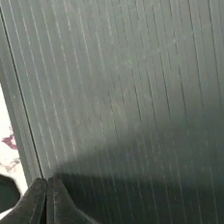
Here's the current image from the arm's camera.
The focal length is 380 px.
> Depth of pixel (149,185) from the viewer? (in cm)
12
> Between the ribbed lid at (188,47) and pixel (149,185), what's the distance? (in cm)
5
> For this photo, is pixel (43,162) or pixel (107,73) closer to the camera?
pixel (107,73)
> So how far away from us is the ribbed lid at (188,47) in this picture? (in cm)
10
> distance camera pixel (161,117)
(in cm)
11
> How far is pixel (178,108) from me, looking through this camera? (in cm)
11
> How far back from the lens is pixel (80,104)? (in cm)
13
